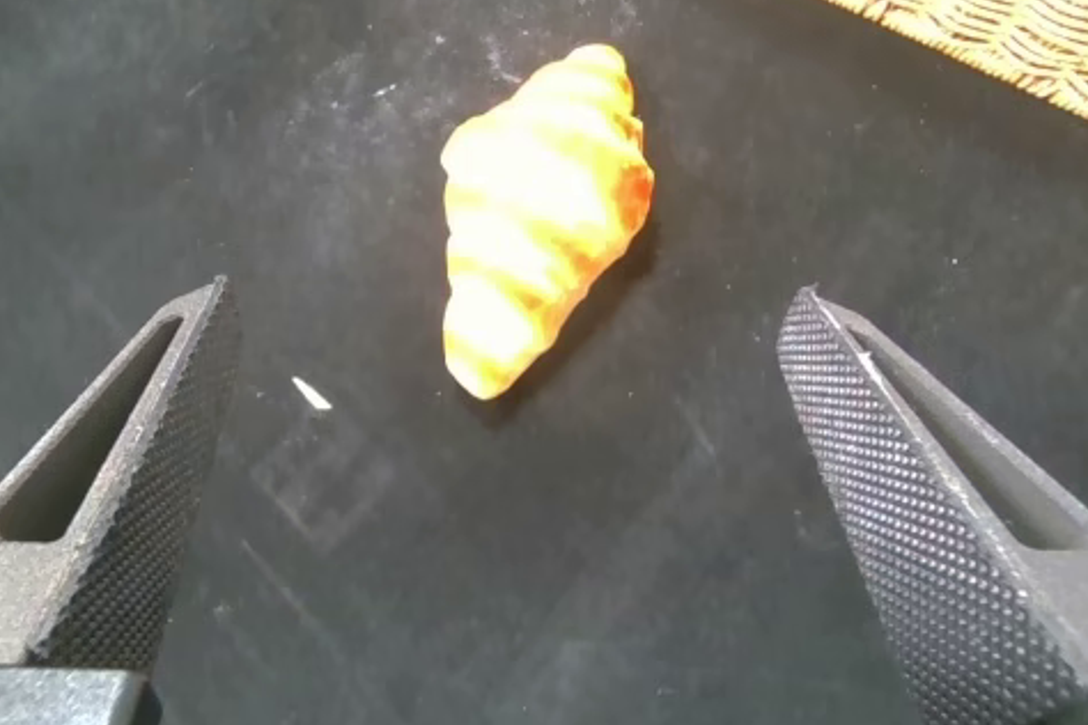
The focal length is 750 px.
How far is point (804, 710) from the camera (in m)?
0.243
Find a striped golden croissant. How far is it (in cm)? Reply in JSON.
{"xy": [547, 191], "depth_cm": 27.4}
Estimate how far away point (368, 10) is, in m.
0.375
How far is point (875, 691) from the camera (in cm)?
24.0
